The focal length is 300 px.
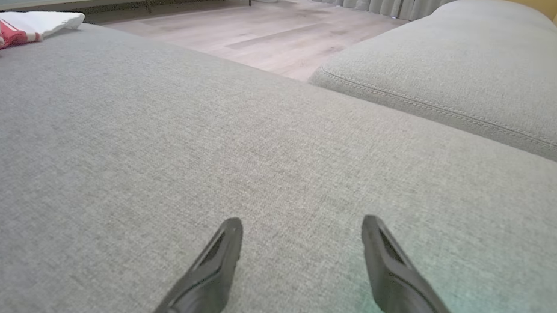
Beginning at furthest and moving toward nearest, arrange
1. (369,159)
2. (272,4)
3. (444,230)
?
1. (272,4)
2. (369,159)
3. (444,230)

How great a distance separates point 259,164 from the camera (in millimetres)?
157

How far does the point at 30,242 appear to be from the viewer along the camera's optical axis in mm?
110

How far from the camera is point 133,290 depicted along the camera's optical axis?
0.094 meters

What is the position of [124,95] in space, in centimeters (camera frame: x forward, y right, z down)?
(22.0, -10.6, -4.1)

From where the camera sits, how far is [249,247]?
11.1 cm

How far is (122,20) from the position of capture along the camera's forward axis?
206.4 cm

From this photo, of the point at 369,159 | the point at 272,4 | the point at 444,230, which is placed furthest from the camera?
the point at 272,4

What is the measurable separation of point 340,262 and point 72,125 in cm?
17.0

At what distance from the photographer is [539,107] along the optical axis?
37.0cm

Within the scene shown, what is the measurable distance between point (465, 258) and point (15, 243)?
0.571 feet

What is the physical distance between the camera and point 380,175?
0.157 metres

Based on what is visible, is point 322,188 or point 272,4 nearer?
point 322,188

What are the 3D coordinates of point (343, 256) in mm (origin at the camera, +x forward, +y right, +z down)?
(109, 25, 38)

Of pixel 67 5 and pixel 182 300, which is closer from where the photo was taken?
pixel 182 300

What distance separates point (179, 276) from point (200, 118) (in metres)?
0.120

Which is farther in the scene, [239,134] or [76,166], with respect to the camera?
[239,134]

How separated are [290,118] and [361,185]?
81mm

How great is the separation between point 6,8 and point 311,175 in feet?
6.698

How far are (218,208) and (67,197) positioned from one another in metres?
0.065

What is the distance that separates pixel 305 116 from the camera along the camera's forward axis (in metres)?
0.217

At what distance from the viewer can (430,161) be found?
0.582 ft

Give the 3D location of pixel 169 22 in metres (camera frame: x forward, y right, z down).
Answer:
(2.157, -0.720, -0.880)
